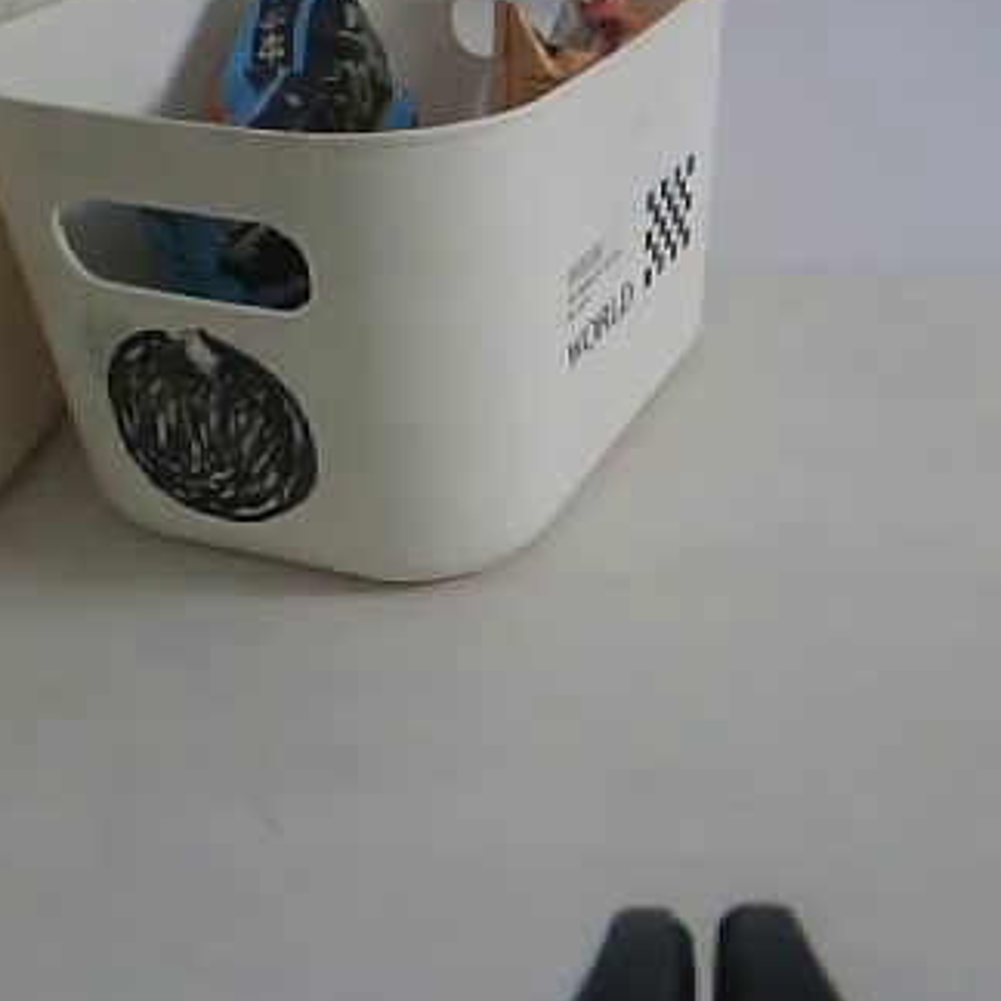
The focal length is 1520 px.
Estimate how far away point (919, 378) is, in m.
0.582
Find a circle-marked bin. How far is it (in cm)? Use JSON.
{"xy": [397, 430], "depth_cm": 42.8}
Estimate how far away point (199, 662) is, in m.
0.437
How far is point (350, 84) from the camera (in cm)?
49.8
